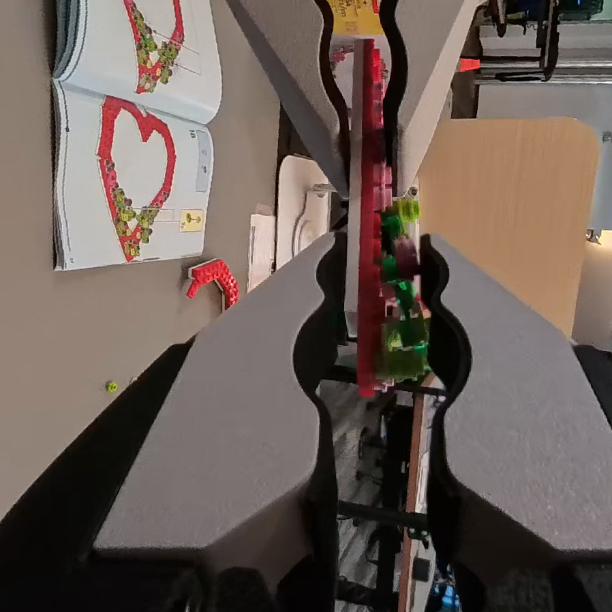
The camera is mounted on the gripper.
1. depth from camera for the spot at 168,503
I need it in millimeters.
roughly 74 millimeters
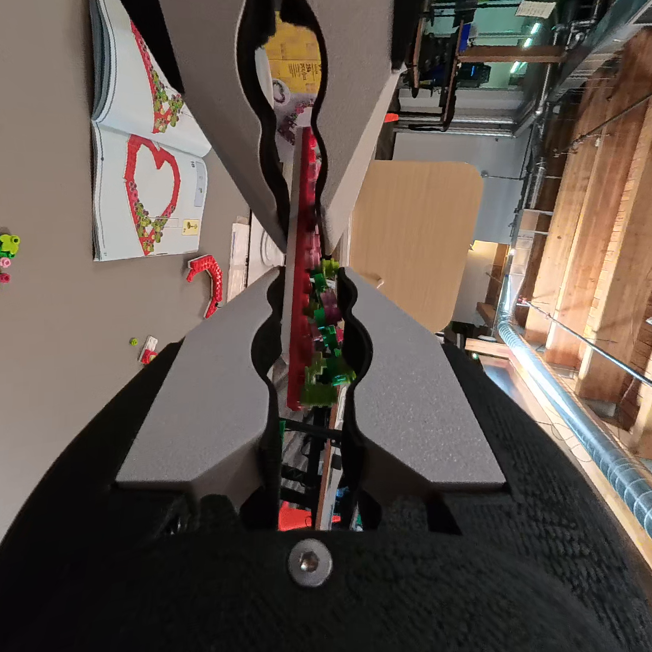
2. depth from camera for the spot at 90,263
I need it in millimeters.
roughly 342 millimeters
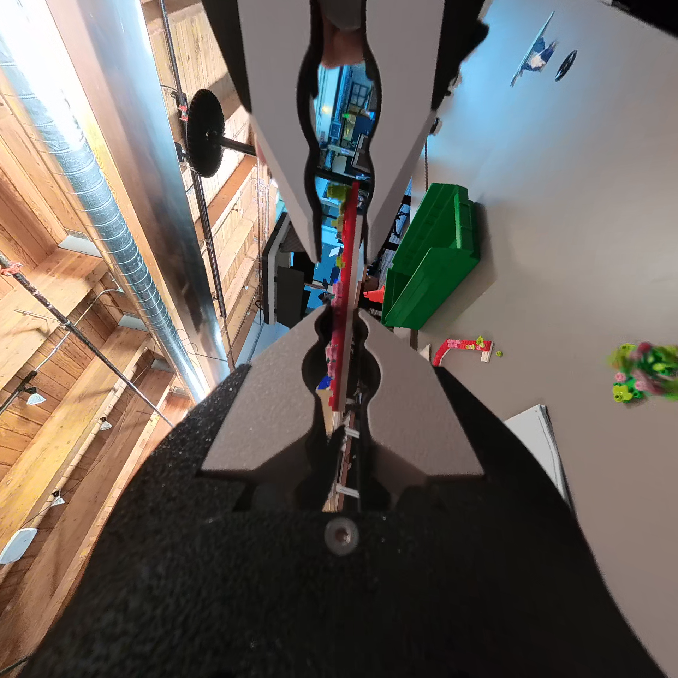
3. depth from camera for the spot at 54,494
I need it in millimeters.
roughly 3147 millimeters
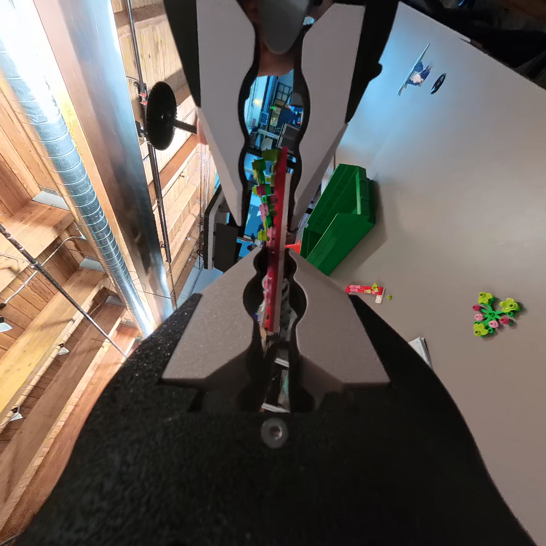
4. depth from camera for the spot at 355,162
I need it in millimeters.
roughly 848 millimeters
